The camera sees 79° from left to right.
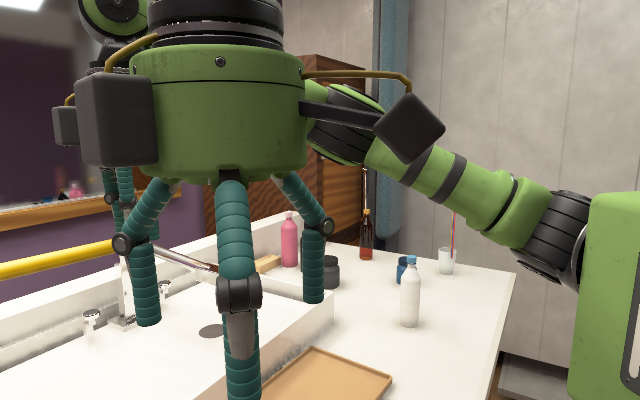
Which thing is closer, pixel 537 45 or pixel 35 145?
pixel 35 145

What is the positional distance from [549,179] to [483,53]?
2.359 ft

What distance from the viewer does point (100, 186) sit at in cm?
164.9

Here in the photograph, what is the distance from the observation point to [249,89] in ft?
0.53

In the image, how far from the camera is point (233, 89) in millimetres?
159

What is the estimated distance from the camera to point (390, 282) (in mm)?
1396

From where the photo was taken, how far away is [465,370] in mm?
895

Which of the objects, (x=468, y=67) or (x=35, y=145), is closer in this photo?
(x=35, y=145)

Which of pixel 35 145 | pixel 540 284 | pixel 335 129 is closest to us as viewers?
pixel 335 129

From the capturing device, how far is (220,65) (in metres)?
0.16

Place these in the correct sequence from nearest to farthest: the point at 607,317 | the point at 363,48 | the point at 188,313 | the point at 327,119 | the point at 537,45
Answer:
the point at 327,119, the point at 607,317, the point at 188,313, the point at 537,45, the point at 363,48

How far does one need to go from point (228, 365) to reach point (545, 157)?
7.041 feet

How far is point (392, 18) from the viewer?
1847 millimetres

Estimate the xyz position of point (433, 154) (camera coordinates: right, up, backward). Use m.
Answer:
(0.136, 0.055, -0.469)

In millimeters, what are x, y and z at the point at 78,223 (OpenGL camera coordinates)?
(-1001, -97, -1622)

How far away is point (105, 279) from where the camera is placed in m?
1.04

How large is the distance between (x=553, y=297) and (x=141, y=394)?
201.4cm

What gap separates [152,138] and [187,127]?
0.049 feet

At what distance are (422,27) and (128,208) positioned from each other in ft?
6.95

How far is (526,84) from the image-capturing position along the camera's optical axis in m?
1.93

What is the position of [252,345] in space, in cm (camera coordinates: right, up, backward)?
(-2.6, -5.7, -15.2)

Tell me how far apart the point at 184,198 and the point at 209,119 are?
80.41 inches
